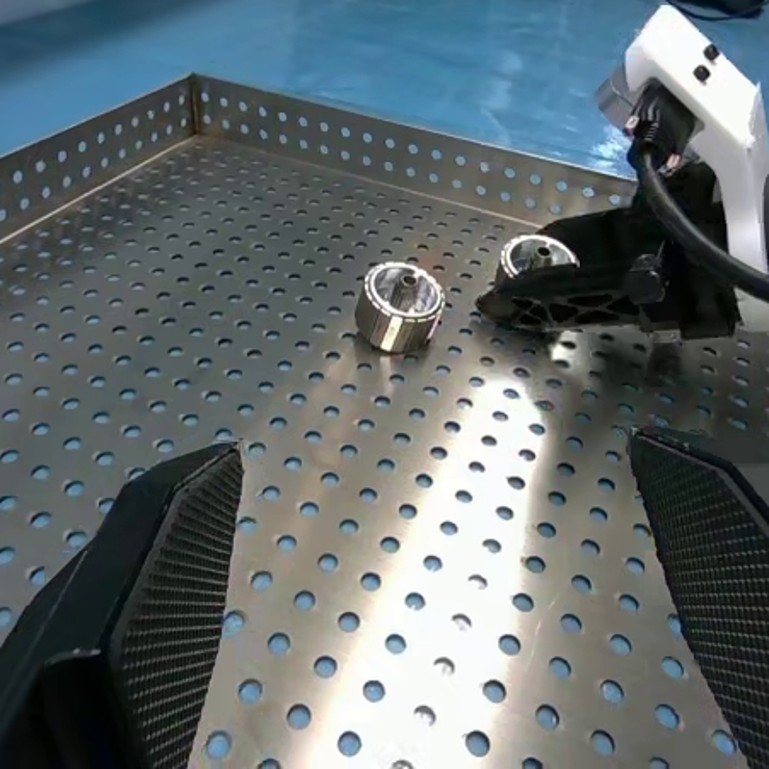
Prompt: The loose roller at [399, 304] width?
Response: 34 millimeters

